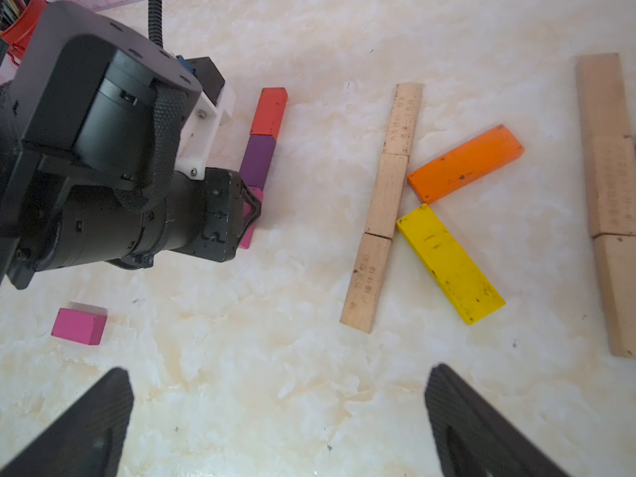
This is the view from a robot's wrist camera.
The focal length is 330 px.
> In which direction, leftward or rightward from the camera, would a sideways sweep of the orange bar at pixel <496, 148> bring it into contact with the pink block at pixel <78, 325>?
Leftward
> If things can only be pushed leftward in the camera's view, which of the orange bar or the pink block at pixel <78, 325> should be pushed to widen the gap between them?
The pink block
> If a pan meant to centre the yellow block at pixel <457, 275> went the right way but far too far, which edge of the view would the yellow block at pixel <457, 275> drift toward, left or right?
Left
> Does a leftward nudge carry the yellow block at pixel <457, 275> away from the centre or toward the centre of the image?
Toward the centre
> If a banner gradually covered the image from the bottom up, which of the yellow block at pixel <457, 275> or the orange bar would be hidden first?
The yellow block
